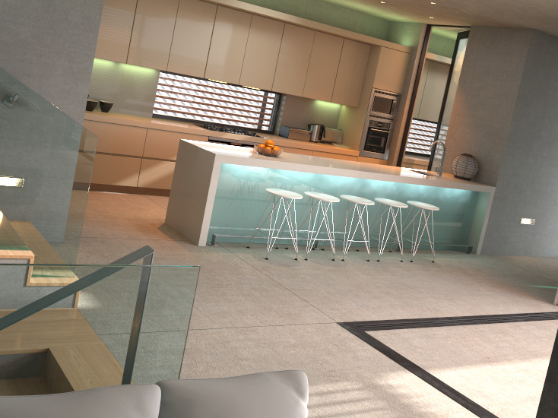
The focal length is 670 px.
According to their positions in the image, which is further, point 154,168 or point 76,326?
point 154,168

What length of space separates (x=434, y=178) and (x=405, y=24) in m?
3.10

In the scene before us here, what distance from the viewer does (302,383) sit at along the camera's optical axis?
1976 millimetres

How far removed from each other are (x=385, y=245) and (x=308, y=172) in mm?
1152

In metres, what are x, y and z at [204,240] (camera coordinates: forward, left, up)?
(6.46, 0.71, -0.30)

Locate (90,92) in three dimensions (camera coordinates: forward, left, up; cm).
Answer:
(814, 232, 143)

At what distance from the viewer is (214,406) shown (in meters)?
1.79

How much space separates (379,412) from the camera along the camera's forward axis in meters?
3.83

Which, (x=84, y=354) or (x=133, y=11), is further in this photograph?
(x=133, y=11)

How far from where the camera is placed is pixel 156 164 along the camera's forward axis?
8214 millimetres

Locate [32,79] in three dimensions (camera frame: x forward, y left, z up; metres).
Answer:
(5.21, 1.94, 1.02)

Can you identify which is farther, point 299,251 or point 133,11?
point 133,11

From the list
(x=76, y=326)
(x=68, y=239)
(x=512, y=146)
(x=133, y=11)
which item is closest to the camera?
(x=76, y=326)

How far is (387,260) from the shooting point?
24.4 feet

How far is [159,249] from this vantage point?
6068 millimetres

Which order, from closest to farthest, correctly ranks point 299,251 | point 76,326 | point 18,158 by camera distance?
point 76,326, point 18,158, point 299,251

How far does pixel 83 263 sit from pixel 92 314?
10.4ft

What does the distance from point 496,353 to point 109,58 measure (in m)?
5.29

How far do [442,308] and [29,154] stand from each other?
148 inches

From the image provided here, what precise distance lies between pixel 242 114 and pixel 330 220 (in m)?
2.78

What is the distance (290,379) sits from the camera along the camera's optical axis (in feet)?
6.44

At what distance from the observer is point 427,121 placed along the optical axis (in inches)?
455

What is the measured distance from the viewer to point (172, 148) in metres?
8.26
